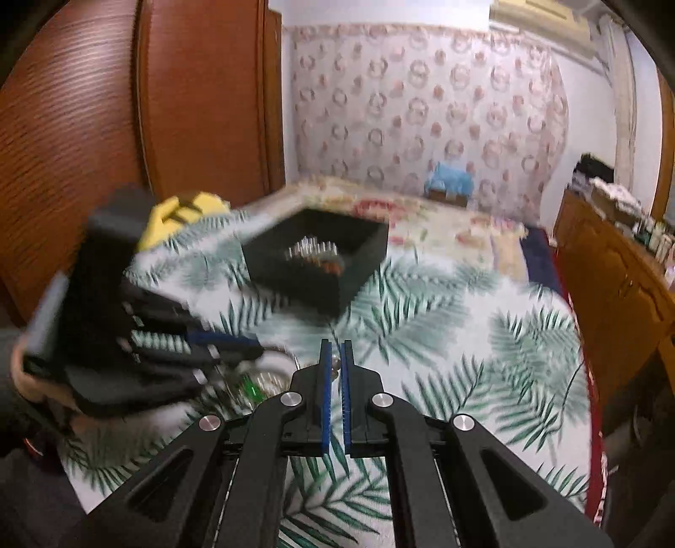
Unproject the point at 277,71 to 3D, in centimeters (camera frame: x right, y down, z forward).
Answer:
(-49.4, -179.9, 161.0)

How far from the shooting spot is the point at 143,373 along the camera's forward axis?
4.20 inches

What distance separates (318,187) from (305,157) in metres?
1.049

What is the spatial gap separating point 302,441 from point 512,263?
1083mm

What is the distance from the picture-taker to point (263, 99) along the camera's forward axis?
1.100 m

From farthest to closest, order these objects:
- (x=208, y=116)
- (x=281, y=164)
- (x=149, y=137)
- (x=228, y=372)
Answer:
(x=281, y=164)
(x=208, y=116)
(x=149, y=137)
(x=228, y=372)

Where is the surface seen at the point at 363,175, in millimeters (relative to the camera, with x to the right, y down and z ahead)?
(233, -934, 2087)

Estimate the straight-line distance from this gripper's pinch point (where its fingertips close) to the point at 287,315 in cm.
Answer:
14.8

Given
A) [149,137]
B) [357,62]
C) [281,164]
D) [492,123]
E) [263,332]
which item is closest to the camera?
[263,332]

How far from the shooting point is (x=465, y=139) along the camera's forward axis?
1.583 meters

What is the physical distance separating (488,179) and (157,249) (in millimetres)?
2101

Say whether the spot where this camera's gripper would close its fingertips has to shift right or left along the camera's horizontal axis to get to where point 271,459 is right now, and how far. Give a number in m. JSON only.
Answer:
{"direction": "left", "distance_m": 0.018}

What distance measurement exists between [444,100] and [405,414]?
2.142 metres

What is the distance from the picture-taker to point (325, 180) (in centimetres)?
146.9

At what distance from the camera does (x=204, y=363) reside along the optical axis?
14.5 centimetres

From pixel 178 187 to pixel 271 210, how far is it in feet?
1.416

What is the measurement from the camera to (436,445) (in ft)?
0.211

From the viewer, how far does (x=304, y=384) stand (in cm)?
9.1

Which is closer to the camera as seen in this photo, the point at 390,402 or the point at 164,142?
the point at 390,402

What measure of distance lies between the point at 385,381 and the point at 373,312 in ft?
0.272

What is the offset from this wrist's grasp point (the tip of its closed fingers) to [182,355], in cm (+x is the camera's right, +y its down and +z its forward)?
(-9.7, 0.8, 0.9)

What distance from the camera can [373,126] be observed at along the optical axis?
1.805m

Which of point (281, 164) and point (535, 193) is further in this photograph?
point (281, 164)

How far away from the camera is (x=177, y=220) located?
2.207 feet

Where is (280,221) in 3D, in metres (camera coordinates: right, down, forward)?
(-0.072, -0.082, 0.323)

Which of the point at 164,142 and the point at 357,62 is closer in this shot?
the point at 164,142

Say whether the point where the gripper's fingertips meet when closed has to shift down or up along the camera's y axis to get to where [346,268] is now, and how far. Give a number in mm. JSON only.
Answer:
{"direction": "up", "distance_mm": 51}
